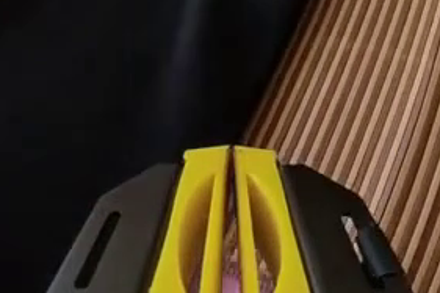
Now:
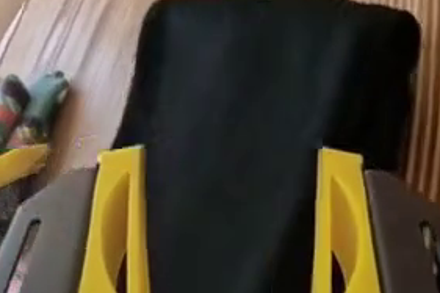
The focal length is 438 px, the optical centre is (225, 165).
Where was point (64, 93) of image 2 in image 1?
out of view
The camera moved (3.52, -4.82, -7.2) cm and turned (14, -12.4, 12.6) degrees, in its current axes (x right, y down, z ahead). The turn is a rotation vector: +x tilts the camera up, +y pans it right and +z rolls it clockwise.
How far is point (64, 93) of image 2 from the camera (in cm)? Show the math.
Same point in image 1: out of view, so can't triangulate
Estimated depth ≈ 81.1 cm
